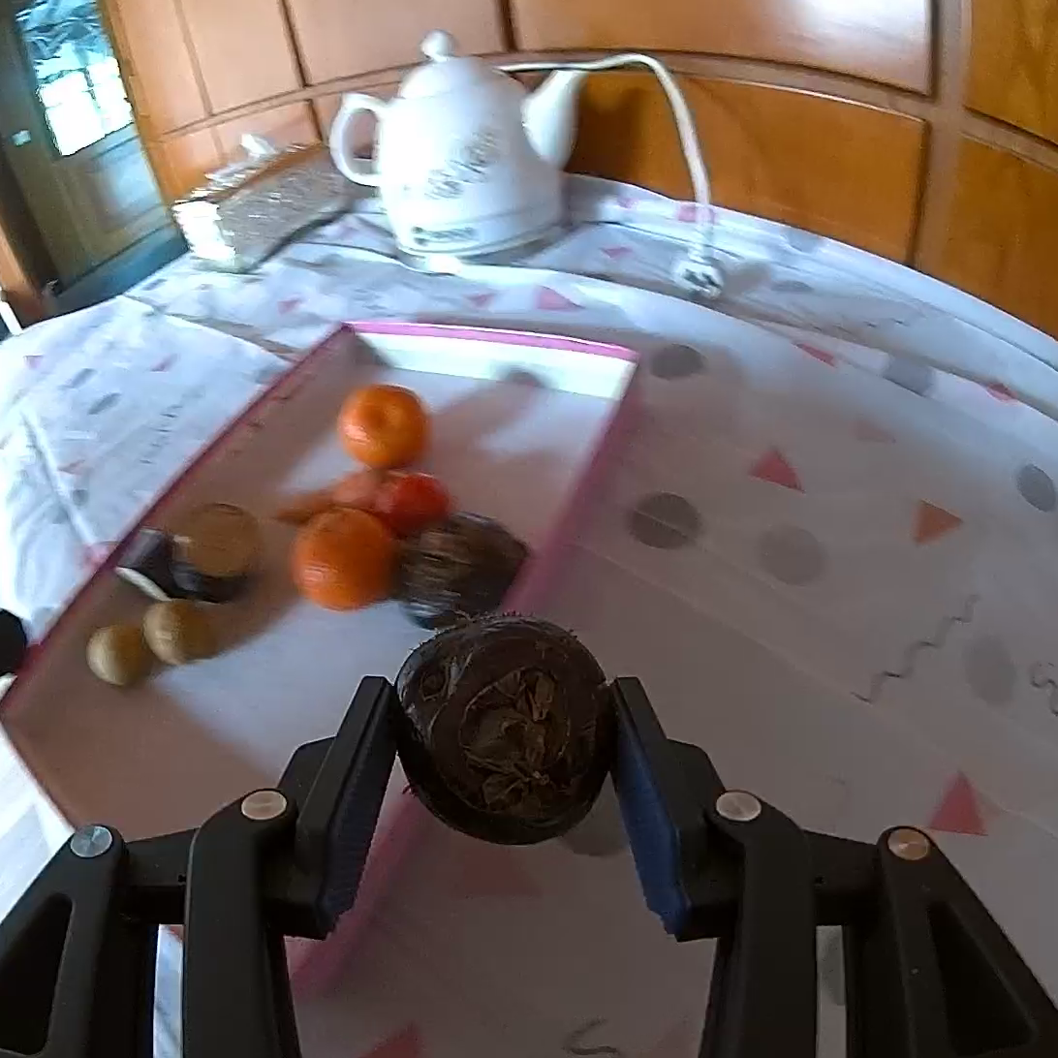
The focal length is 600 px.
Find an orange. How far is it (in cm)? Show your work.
Position in the image: (342, 553)
Endpoints: (337, 608), (349, 508)
Size in pixels = sqrt((349 - 337)^2 + (608 - 508)^2) = 101 px
Physical size ≈ 3.7 cm
Distance from the camera = focal length * physical size / size in pixels = 600 * 3.7 / 101 = 22.0 cm
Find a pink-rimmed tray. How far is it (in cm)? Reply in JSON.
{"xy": [524, 410], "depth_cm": 29.8}
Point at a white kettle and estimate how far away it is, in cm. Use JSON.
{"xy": [471, 156], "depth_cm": 37.1}
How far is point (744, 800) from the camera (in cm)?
7.4
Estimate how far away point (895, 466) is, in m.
0.245
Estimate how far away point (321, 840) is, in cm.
6.8
